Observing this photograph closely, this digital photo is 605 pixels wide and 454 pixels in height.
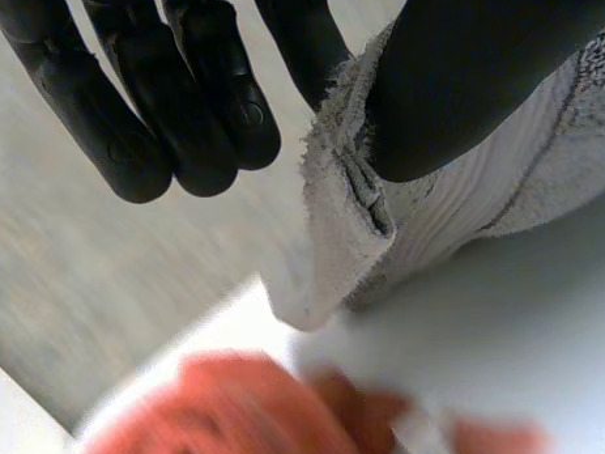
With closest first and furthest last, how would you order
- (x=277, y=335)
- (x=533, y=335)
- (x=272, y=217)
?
(x=533, y=335), (x=277, y=335), (x=272, y=217)

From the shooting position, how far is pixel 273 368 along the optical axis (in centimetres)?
24.2

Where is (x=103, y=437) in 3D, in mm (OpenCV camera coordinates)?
(-86, 91, 220)

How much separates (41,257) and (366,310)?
0.356 m

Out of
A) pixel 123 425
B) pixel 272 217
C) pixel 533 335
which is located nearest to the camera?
pixel 123 425

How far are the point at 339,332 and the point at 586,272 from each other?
0.173m

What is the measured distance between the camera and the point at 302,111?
579 millimetres

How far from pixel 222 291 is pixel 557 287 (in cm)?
37.6

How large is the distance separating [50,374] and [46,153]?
0.812 ft

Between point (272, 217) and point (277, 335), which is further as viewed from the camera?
point (272, 217)

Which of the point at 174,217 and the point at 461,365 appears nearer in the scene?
the point at 461,365

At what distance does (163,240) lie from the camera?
565 mm

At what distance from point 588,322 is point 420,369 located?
3.68 inches

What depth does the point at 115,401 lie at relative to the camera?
1.848 feet

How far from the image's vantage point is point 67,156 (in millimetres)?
518

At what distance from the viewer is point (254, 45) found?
0.546m

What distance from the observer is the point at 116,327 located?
0.571m

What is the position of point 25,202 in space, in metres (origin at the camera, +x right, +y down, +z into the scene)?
(-0.291, -0.026, 0.516)

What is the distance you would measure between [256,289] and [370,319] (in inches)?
8.18

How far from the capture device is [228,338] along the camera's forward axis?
1.676 feet

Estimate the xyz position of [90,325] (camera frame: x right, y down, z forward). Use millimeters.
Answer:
(-237, 110, 562)

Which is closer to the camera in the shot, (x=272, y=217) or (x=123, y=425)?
(x=123, y=425)

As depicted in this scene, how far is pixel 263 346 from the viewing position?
454mm
